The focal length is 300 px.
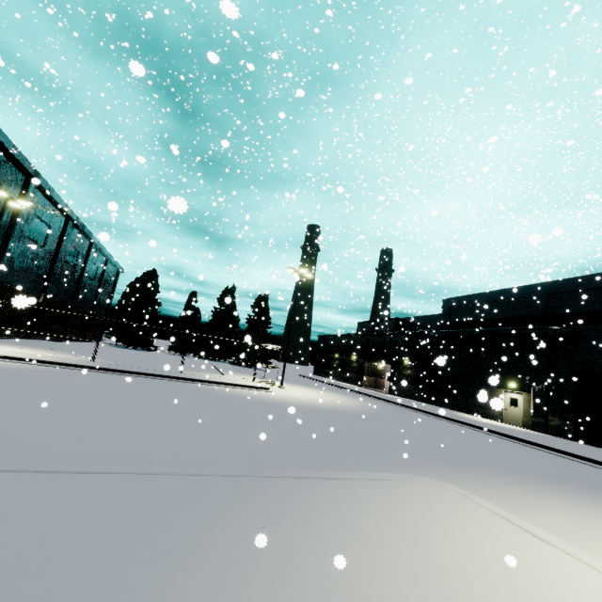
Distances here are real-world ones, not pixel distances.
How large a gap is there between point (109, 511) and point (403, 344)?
35994 millimetres

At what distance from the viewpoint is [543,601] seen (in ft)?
11.4

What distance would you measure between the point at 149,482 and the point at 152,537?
1525mm

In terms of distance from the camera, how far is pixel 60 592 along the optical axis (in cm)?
261

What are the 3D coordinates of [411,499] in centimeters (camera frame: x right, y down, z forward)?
(213, 383, 579)

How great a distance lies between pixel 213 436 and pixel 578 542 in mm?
8415

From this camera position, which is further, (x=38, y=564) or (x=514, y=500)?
(x=514, y=500)

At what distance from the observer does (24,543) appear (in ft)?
10.2

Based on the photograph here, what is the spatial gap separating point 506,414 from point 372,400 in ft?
34.1

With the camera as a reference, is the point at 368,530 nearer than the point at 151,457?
Yes

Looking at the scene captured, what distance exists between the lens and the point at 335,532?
421 cm

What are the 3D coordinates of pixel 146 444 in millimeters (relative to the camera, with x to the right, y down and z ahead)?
(-3737, 3464, 7270)

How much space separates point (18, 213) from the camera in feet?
91.2

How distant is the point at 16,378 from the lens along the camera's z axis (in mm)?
12484

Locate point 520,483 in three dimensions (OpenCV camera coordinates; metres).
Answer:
(6.49, 5.40, 8.89)

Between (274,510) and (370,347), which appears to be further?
(370,347)

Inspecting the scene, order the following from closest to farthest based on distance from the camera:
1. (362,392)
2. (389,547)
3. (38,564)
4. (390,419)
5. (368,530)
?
(38,564) < (389,547) < (368,530) < (390,419) < (362,392)

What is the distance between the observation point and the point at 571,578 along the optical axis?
4020 mm

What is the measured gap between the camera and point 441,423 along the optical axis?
19109mm

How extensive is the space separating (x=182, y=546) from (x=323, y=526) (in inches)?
77.0

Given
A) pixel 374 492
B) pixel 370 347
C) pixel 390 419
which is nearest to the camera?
pixel 374 492

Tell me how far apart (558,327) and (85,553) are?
87.8 ft

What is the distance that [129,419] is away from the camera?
29.8 feet
